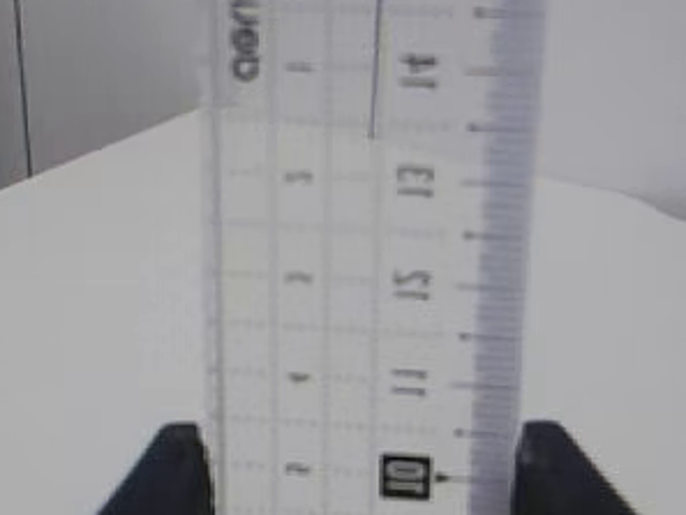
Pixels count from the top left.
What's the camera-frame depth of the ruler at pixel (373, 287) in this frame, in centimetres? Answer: approx. 11.1 cm
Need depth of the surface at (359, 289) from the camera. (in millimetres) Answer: approx. 111 mm
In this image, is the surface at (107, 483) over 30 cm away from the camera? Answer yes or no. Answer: yes
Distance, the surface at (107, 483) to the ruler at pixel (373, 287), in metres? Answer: approx. 0.437 m
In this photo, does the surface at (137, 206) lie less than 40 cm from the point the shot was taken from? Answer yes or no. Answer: no
